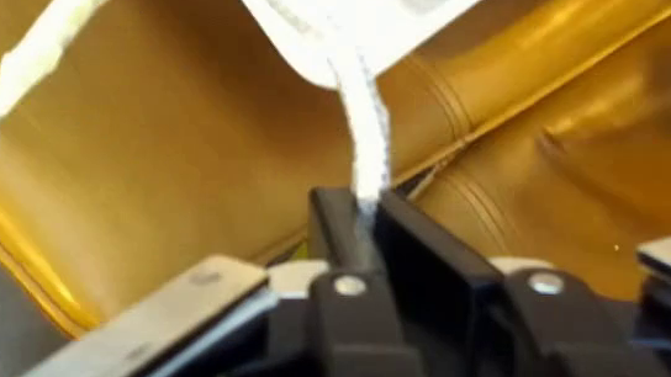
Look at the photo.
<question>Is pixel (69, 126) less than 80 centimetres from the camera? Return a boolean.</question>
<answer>True</answer>
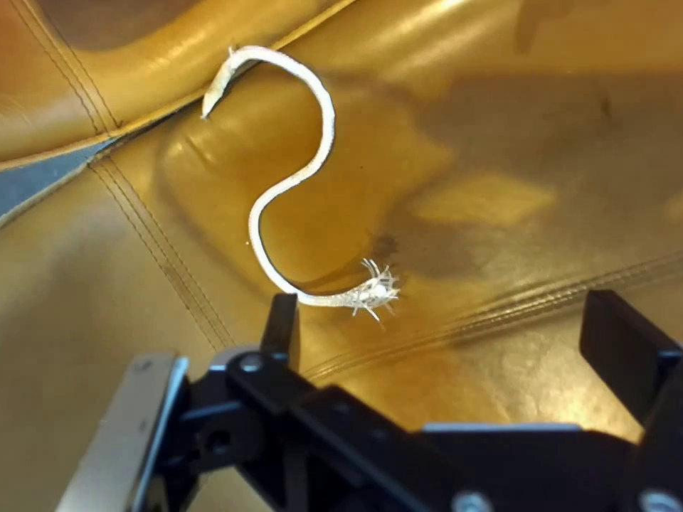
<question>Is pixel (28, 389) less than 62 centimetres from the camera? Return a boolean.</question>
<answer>True</answer>
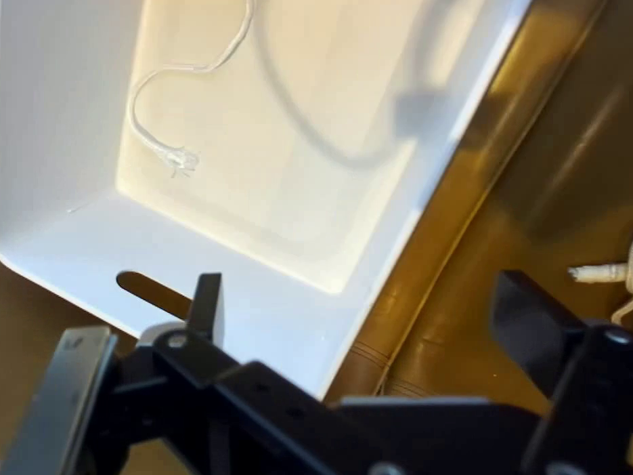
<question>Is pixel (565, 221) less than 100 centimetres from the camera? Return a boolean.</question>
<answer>True</answer>
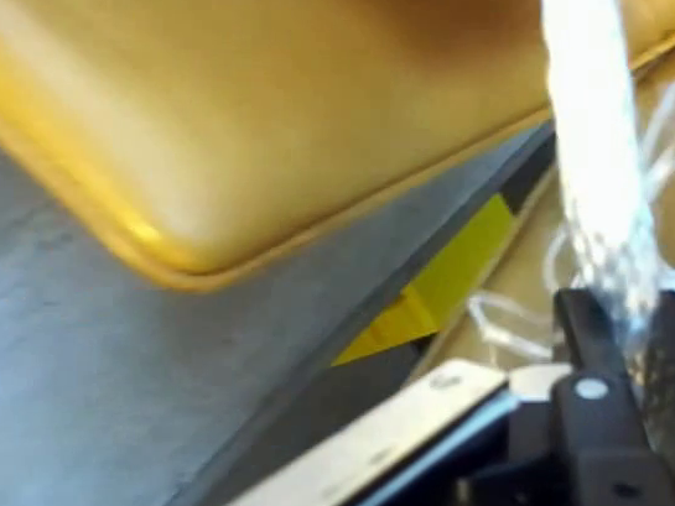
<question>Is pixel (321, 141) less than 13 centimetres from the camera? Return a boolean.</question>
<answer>False</answer>
